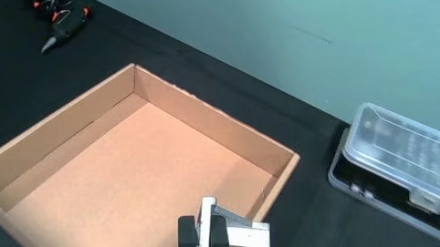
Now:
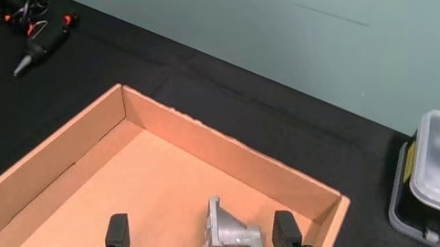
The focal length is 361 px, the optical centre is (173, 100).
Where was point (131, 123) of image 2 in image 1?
[138, 96]
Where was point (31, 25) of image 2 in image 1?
[56, 13]
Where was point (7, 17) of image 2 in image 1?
[36, 4]
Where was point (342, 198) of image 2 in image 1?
[295, 155]
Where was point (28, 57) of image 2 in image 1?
[53, 39]
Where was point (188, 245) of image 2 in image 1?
[180, 184]
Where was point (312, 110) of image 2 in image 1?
[280, 100]
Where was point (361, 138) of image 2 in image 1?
[315, 124]
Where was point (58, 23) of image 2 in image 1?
[79, 13]
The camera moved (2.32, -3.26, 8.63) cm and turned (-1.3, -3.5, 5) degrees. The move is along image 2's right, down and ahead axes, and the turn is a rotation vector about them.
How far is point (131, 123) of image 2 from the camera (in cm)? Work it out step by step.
Match in image 1: (138, 96)
Lens distortion: small
Without the rotation = (138, 96) rotated by (1.3, 3.5, -5) degrees = (160, 90)
Parallax in y = 90 - 123 = -33 px
Pixels from centre = 90 - 100 = -10 px
Depth = (focal length × move down - pixels from centre × move ahead) / parallax = (361 × (-3.26) - (-10) × 8.63) / (-33) = (-1176.86 - (-86.3)) / (-33) = -1090.56 / (-33) = 33.0 cm
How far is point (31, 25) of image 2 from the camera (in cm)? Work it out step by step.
Match in image 1: (56, 13)
Lens distortion: small
Without the rotation = (56, 13) rotated by (1.3, 3.5, -5) degrees = (72, 15)
Parallax in x = 72 - 31 = 41 px
Pixels from centre = 72 - 173 = -101 px
Depth = (focal length × move right - pixels from centre × move ahead) / parallax = (361 × 2.32 - (-101) × 8.63) / 41 = (837.52 - (-871.63)) / 41 = 1709.15 / 41 = 41.7 cm
